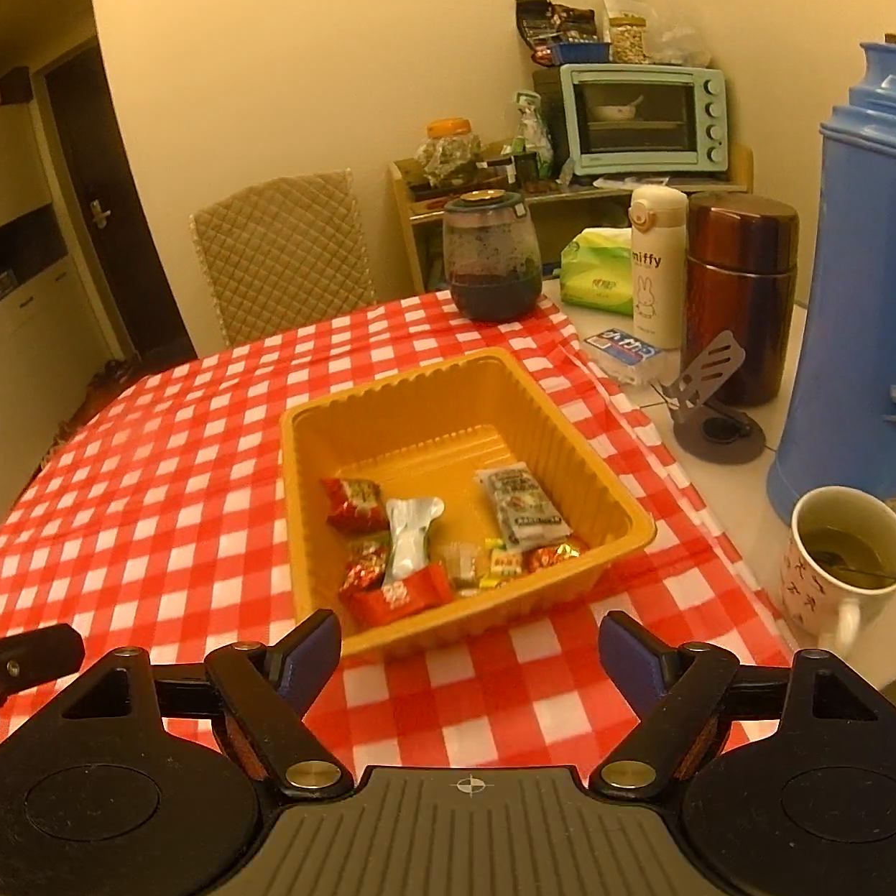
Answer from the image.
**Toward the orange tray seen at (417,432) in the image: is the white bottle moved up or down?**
down

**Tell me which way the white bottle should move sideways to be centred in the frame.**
left

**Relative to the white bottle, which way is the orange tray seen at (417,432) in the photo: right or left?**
left

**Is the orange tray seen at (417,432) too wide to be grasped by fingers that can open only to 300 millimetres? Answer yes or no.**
No

